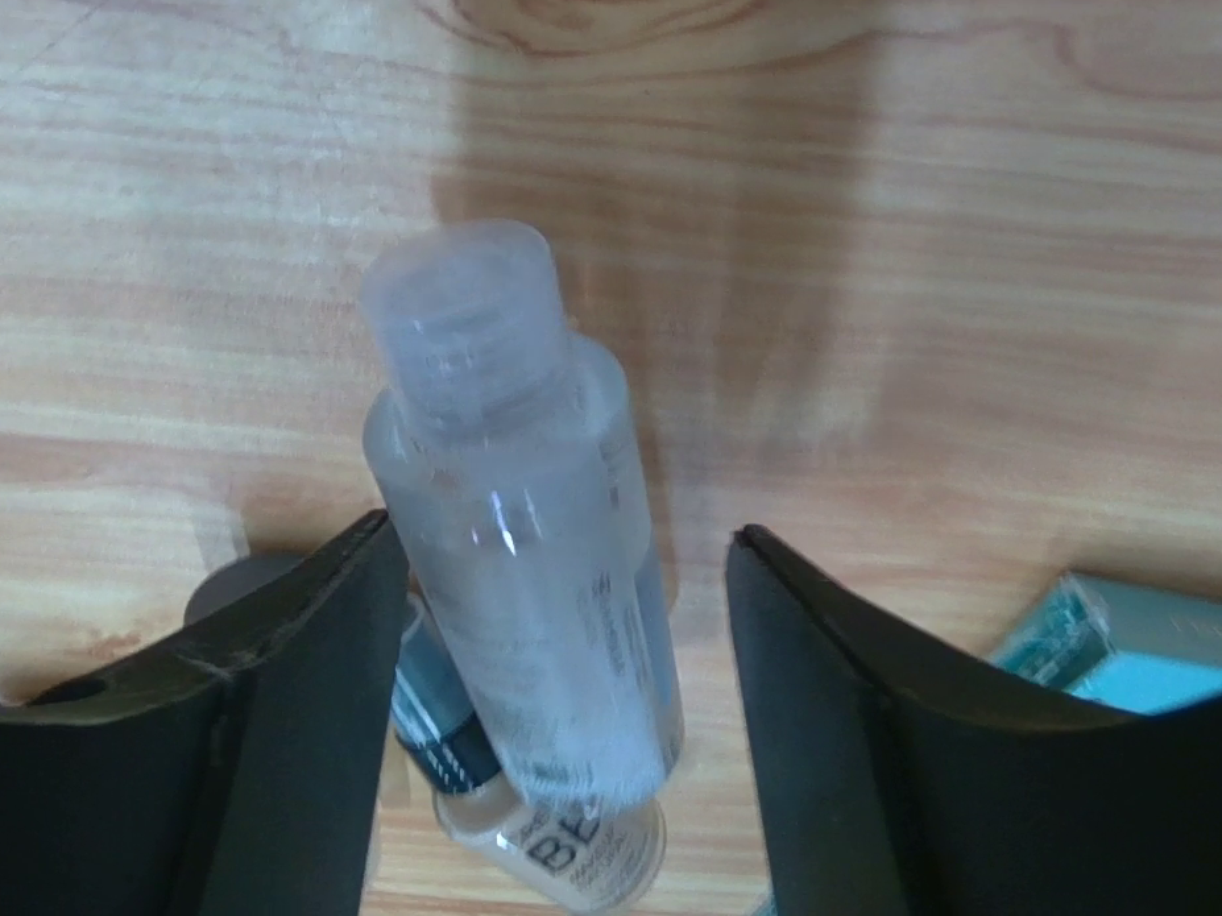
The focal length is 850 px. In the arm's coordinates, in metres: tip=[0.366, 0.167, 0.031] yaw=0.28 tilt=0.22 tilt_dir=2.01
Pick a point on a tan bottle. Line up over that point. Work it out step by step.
Tan bottle: at (589, 858)
Going straight down, the gripper lands at: (571, 536)
Gap right in the picture ≈ 0.003 m
Gap up in the picture ≈ -0.079 m
Picture right, in the arm's axes = (cos(yaw), sin(yaw)) = (cos(0.28), sin(0.28)) = (0.961, 0.276)
Picture up, in the arm's axes = (-sin(yaw), cos(yaw)) = (-0.276, 0.961)
Move = gap right * picture right + gap up * picture up = 0.003 * (0.961, 0.276) + (-0.079) * (-0.276, 0.961) = (0.025, -0.075) m
Target = tip + move = (0.366, 0.167) + (0.025, -0.075) = (0.391, 0.092) m
Length of the move = sqrt(0.025^2 + (-0.075)^2) = 0.079 m
Lined up already (within 0.02 m)? 0.079 >= 0.02, so no
